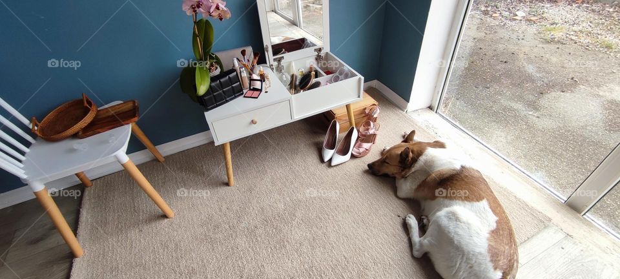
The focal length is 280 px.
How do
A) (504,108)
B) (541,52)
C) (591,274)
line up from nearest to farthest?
1. (591,274)
2. (541,52)
3. (504,108)

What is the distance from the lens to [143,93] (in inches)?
62.3

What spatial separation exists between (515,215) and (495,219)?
39 centimetres

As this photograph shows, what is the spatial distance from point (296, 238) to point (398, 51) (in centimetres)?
149

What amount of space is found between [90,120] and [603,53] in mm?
2354

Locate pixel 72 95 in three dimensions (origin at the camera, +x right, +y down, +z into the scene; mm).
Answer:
(-1215, -223, 1443)

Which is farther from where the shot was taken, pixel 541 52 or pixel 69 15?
pixel 541 52

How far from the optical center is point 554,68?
1472 mm

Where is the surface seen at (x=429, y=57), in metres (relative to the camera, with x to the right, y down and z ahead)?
(0.81, -0.55, 1.90)

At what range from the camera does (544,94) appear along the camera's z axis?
5.11 ft

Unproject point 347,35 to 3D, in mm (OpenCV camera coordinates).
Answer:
(264, -736, 2008)

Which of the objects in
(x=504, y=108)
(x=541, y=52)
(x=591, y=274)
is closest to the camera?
(x=591, y=274)

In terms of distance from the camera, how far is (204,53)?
139cm

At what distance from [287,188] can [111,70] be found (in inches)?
43.6

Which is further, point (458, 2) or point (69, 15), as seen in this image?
point (458, 2)

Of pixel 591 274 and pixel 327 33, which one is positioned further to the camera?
pixel 327 33

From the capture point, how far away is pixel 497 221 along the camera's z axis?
44.9 inches

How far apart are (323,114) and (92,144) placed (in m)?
1.32

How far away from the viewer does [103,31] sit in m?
1.35

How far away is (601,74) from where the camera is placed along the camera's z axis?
1.30 meters

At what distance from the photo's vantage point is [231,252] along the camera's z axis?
4.37 feet

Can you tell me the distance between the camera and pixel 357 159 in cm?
176

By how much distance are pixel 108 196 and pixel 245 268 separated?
961mm
